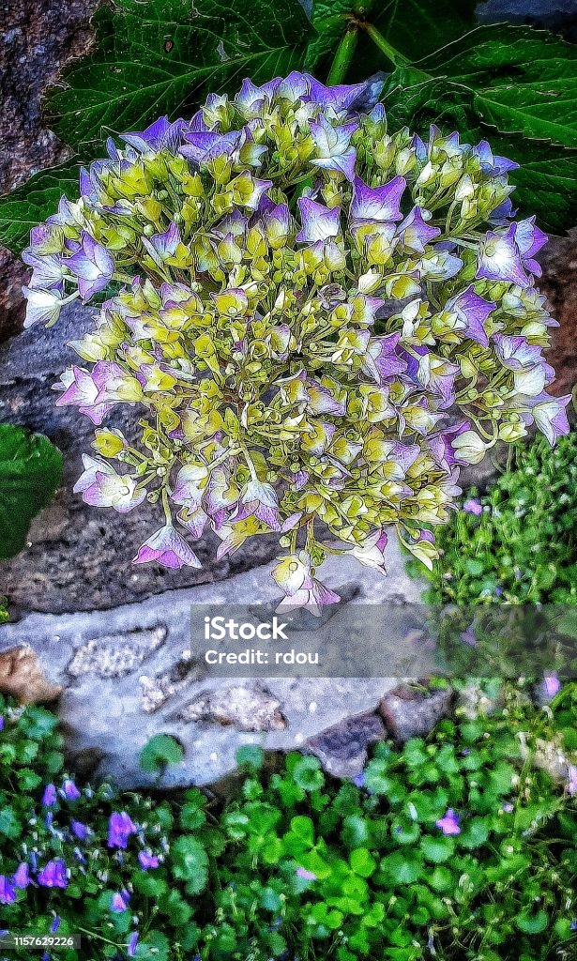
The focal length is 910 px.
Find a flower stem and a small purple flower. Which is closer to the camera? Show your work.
Flower stem: at (343, 54), depth ≈ 31.7 cm
Small purple flower: at (90, 266), depth ≈ 26.7 cm
Depths: 26.7 < 31.7
Closer to the camera: small purple flower
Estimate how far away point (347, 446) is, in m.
0.28
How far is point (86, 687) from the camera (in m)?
0.46
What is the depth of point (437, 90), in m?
0.30
